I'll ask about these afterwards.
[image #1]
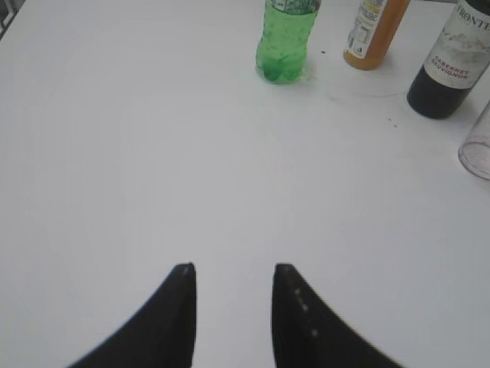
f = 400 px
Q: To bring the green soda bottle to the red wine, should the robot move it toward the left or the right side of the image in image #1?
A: right
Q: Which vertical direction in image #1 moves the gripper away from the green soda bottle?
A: down
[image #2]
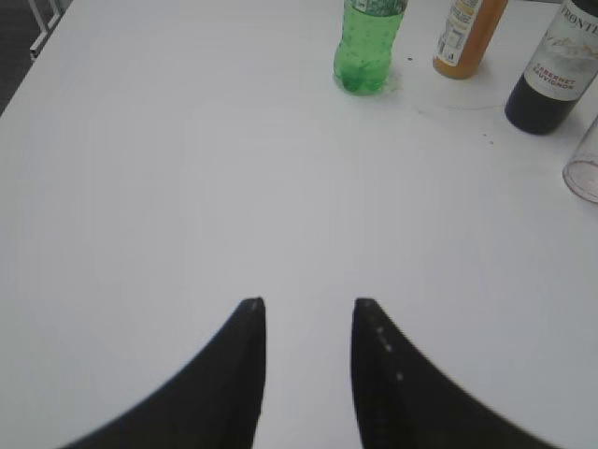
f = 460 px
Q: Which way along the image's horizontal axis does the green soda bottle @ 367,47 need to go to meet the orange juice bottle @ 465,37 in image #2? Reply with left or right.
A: right
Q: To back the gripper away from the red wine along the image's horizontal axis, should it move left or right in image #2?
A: left
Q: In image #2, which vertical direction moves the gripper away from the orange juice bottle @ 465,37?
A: down
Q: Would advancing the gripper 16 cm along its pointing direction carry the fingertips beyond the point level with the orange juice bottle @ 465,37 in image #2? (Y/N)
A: N
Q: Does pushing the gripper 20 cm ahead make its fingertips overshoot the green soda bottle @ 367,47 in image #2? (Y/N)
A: N
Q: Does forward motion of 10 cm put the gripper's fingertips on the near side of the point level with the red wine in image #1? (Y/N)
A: Y
